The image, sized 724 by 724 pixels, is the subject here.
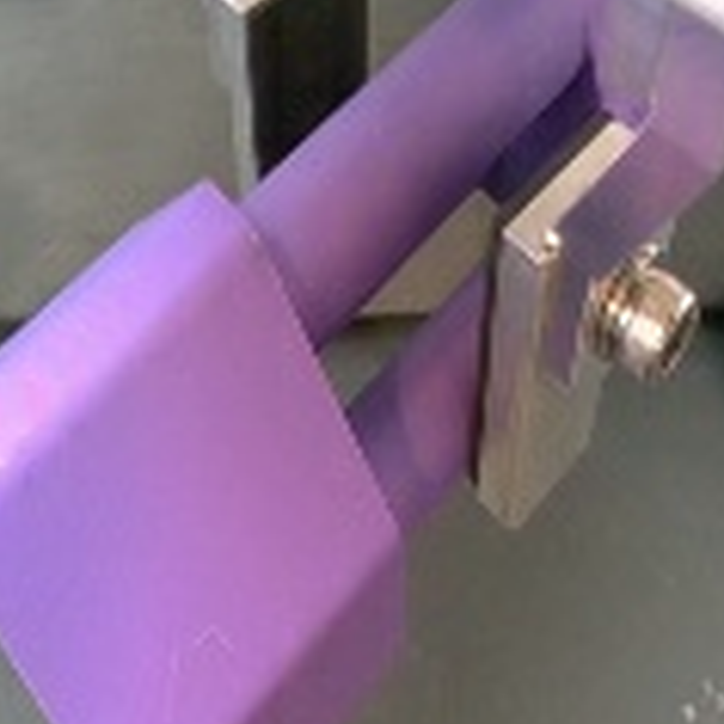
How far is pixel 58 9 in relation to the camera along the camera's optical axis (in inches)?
11.23

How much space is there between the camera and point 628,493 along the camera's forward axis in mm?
278

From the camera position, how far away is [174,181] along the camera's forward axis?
0.954ft

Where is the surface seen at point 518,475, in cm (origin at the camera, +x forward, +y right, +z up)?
(12.7, 2.1, -1.1)

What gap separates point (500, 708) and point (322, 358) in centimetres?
10.3

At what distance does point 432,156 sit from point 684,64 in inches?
1.19

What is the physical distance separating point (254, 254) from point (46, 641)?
36 mm

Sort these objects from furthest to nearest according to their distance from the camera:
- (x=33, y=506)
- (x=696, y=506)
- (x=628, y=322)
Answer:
(x=696, y=506), (x=628, y=322), (x=33, y=506)

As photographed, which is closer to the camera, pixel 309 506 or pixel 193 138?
pixel 309 506

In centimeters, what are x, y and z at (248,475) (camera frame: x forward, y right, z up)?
(10.2, -1.2, -0.9)

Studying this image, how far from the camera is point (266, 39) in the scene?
13.3 cm

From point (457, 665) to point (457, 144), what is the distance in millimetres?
144

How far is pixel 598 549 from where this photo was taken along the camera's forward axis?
0.873 feet

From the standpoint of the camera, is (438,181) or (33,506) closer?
(33,506)

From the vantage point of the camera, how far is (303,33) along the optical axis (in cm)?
13.7

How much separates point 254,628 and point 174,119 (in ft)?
0.68

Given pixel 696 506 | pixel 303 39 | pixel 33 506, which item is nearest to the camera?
pixel 33 506

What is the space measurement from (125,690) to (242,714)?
1.3cm

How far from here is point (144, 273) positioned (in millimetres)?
99

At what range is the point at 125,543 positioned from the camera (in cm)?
9.5

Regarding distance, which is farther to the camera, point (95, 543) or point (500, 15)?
point (500, 15)

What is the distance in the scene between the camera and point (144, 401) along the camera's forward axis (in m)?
0.10

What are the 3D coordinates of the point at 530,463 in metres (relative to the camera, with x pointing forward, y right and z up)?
(0.128, 0.022, -0.010)
